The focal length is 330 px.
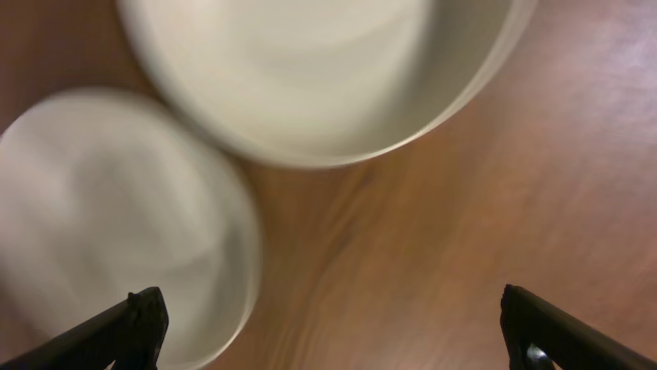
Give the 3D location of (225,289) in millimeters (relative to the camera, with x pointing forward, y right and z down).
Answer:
(268, -81, 85)

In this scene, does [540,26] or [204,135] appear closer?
[540,26]

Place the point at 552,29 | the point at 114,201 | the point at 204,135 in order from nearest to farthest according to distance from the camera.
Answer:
the point at 552,29 → the point at 204,135 → the point at 114,201

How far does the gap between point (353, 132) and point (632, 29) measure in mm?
161

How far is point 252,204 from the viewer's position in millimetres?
244

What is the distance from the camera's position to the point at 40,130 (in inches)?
8.57

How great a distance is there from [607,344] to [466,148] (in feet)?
0.525

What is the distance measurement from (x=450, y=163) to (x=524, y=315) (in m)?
0.145

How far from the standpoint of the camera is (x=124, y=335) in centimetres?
7.9

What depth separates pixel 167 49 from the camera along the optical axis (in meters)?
0.190

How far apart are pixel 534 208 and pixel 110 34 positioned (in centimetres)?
30.8

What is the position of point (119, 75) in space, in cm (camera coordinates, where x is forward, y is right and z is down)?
(23.5, -14.7, -7.7)

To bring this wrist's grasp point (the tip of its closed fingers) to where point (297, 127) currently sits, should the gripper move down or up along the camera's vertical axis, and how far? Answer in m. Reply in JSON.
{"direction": "up", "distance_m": 0.071}

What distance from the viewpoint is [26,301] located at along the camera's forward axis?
0.306 metres

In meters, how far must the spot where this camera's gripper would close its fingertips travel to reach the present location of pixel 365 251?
0.149

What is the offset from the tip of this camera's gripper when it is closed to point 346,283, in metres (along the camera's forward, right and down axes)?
(0.154, 0.016, 0.039)

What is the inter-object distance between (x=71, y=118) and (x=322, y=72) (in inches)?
6.62

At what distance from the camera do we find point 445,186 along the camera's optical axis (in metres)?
0.218

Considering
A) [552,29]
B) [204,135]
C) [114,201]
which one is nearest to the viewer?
[552,29]

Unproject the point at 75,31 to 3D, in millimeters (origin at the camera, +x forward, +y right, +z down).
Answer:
(232, -176, -107)

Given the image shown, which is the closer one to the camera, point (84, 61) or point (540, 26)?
point (540, 26)

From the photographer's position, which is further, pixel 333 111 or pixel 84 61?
pixel 84 61

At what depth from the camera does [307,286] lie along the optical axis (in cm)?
25.5

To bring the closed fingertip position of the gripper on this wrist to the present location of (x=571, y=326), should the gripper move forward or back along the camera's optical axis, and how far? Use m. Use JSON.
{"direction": "back", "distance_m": 0.025}

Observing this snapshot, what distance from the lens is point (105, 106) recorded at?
0.750 ft

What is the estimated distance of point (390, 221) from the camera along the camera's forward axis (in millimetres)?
231

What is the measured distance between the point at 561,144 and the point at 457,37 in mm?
90
